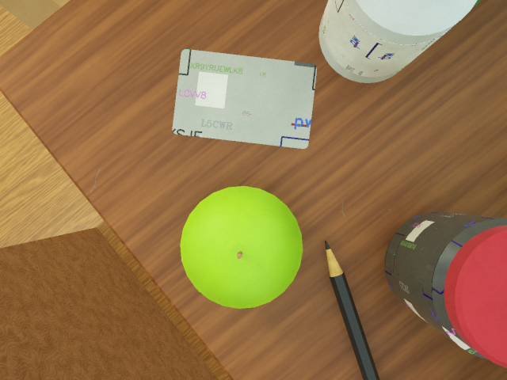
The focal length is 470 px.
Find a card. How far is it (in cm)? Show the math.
Position in the image: (244, 99)
Opposite edges: (177, 91), (312, 106)
Apparent span = √((312 − 177)² + (106 − 91)²) = 136 px
Actual span ≈ 8.6 cm
Distance = focal length × actual span ÷ apparent span = 470 × 8.6 ÷ 136 = 29.7 cm
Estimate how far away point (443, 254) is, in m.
0.210
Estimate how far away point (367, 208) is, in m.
0.294
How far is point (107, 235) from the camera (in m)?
1.165
